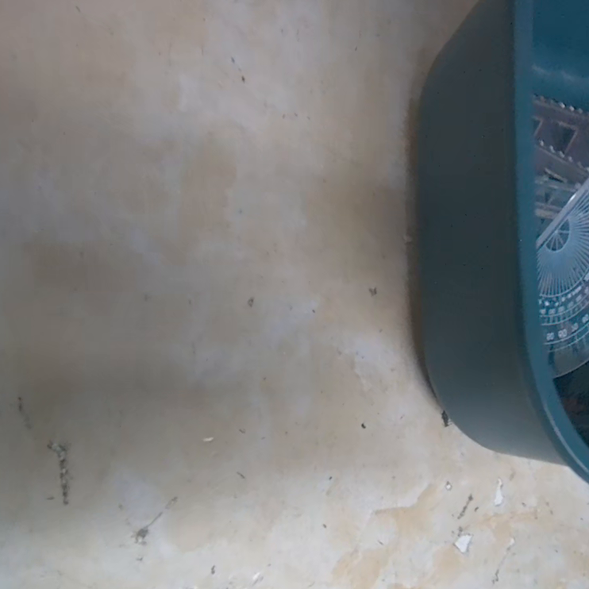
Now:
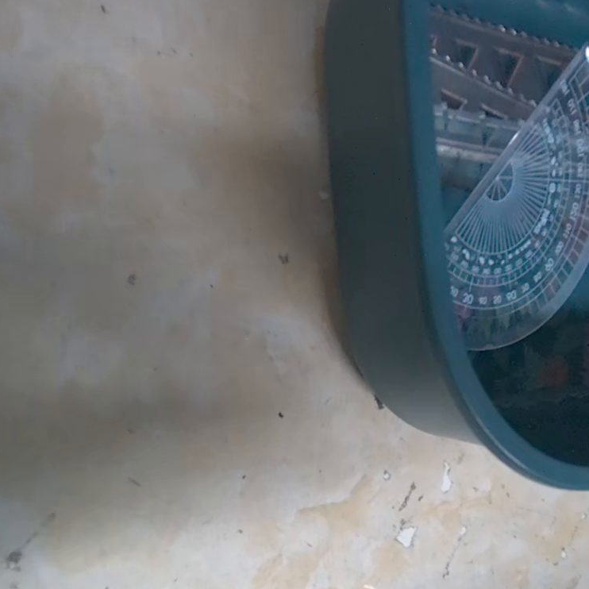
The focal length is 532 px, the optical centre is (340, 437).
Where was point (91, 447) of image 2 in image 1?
[210, 442]
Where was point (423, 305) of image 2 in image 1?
[516, 336]
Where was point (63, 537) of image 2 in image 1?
[182, 518]
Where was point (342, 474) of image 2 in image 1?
[411, 481]
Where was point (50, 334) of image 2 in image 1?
[184, 344]
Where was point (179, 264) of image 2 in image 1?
[289, 291]
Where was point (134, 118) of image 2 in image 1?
[262, 169]
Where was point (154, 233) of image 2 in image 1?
[271, 264]
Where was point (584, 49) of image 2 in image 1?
out of view
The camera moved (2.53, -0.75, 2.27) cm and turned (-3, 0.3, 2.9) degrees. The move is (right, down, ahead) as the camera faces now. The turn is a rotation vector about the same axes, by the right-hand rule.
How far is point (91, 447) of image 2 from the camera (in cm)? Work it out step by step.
Match in image 1: (210, 442)
Lens distortion: small
Corrected for the turn = (210, 442) rotated by (3, -0.3, -2.9) degrees = (207, 421)
Parallax in x = 207 - 91 = 116 px
Pixels from centre = 207 - 340 = -133 px
Depth = (focal length * move right - pixels from centre * move ahead) / parallax = (532 * 2.53 - (-133) * 2.27) / 116 = (1345.96 - (-301.91)) / 116 = 1647.87 / 116 = 14.2 cm
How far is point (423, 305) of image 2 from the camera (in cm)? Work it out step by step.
Match in image 1: (516, 336)
Lens distortion: small, but non-square pixels can throw off triangulation
Estimated depth ~ 11.1 cm
